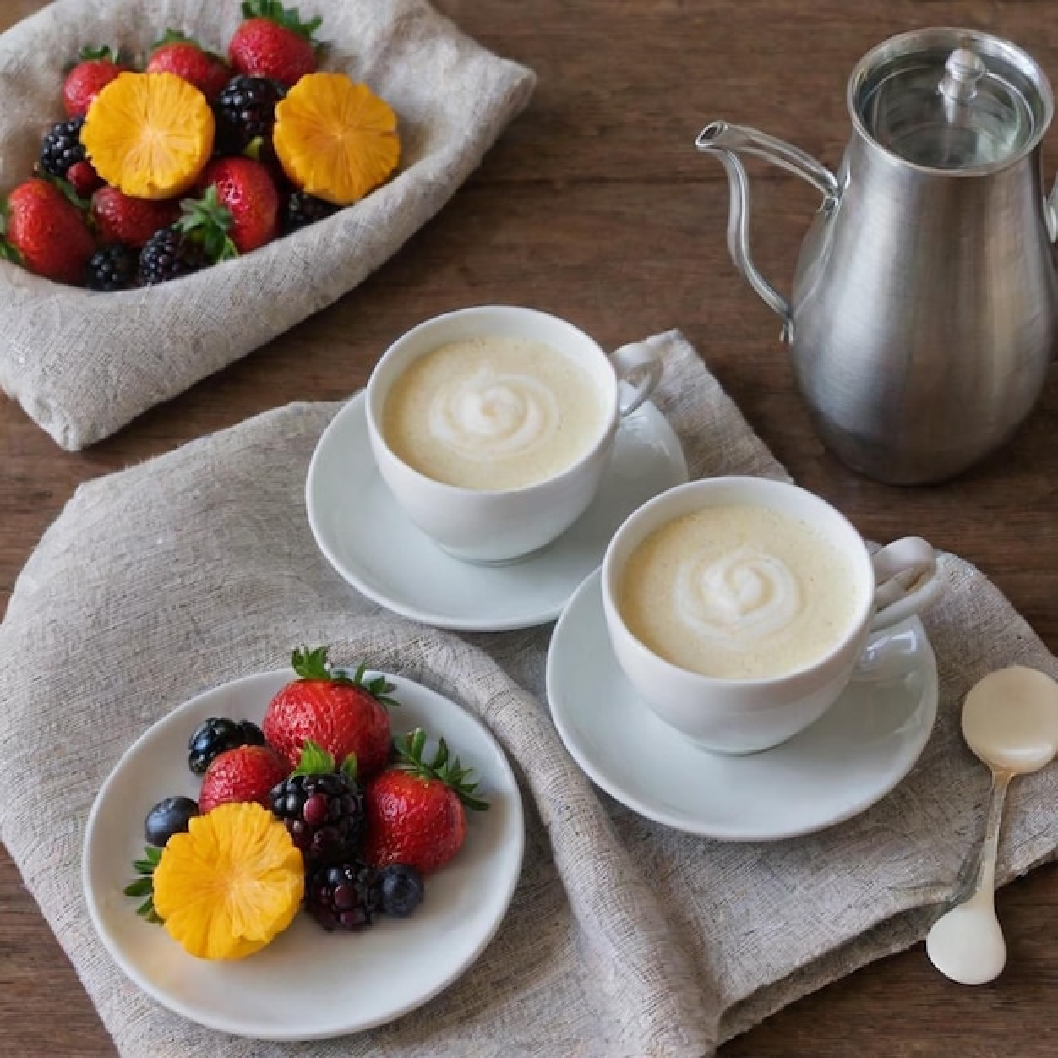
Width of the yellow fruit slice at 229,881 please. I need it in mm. That'd be about 56 mm.
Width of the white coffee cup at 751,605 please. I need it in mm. That'd be about 101 mm.
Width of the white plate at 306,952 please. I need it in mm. That'd be about 155 mm.
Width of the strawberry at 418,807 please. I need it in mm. That'd be about 39 mm.
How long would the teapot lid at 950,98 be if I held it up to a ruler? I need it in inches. Probably 3.2 in.
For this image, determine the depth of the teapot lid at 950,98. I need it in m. Somewhere near 0.964 m.
